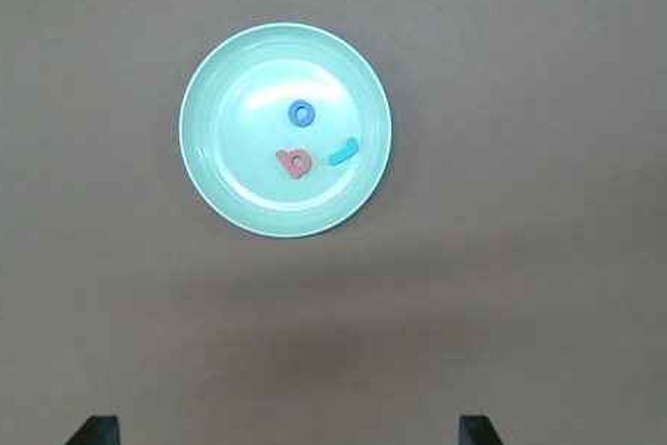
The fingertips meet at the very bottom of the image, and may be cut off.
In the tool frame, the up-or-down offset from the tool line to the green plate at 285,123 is 11.1 cm up.
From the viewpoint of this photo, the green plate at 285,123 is 55.0 cm away.
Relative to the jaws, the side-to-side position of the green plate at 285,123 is 3.1 cm left.
